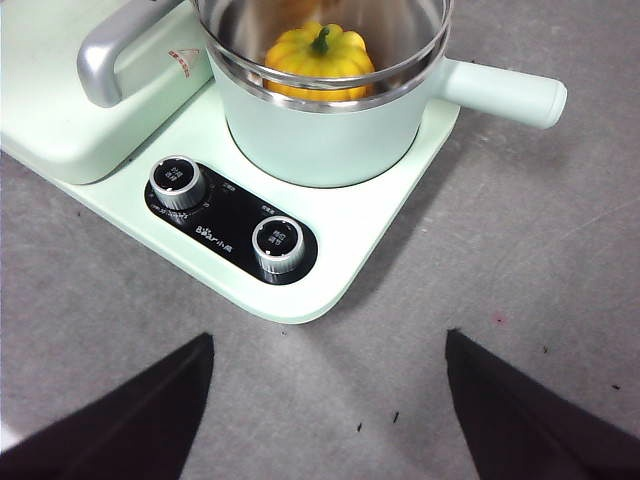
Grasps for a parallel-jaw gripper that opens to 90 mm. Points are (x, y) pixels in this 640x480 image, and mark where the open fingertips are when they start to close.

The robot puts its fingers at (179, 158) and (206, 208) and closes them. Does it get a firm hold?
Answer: Yes

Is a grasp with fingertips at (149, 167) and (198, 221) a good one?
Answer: Yes

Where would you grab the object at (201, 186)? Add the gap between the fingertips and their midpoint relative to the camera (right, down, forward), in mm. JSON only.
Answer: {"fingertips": [[163, 146], [190, 236]], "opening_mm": 80, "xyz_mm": [-106, -35, 316]}

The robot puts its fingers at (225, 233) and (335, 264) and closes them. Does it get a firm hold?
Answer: Yes

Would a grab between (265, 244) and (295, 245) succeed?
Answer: No

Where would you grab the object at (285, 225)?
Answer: [[238, 254], [319, 243]]

